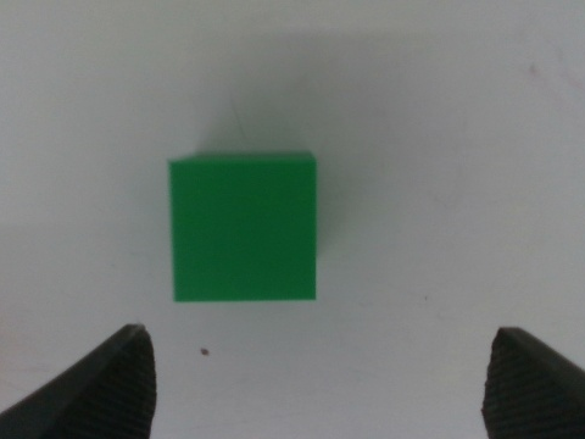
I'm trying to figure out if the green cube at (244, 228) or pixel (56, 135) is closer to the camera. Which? The green cube at (244, 228).
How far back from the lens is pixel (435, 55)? 23 cm.
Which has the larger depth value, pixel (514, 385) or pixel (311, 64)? Pixel (311, 64).
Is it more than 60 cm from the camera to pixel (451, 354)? No.
